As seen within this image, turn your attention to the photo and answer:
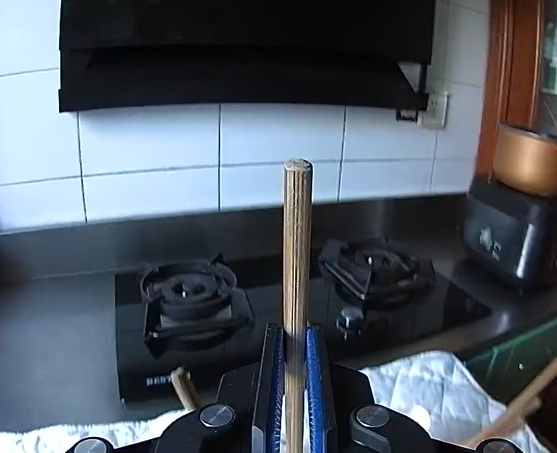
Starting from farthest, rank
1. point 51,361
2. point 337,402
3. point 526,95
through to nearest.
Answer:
point 526,95
point 51,361
point 337,402

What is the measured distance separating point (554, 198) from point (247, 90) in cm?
76.5

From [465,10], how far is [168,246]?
3.591 ft

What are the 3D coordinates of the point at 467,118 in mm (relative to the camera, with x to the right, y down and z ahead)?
(593, -345, 1166)

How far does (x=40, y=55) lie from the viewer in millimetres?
721

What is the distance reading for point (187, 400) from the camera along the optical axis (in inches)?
10.20

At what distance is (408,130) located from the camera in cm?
110.7

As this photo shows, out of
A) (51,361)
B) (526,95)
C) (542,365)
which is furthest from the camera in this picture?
(526,95)

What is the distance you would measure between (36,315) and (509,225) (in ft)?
3.465

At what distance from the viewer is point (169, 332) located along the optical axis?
68.8 centimetres

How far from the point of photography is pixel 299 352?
11.6cm

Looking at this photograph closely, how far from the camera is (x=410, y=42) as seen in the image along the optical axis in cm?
91.5

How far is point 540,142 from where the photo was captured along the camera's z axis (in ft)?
2.550

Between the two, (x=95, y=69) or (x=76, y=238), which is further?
(x=76, y=238)

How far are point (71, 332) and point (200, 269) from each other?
0.294 m

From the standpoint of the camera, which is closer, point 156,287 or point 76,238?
point 156,287

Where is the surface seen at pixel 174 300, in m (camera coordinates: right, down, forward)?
(-0.193, 0.135, 0.733)

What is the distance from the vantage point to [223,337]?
702 mm

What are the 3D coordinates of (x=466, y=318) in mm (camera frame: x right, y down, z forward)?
(387, 190, 767)

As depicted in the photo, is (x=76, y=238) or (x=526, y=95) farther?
(x=526, y=95)

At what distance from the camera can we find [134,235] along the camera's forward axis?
0.916 metres

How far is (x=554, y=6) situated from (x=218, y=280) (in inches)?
48.12

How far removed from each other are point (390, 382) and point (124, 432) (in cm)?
38.5
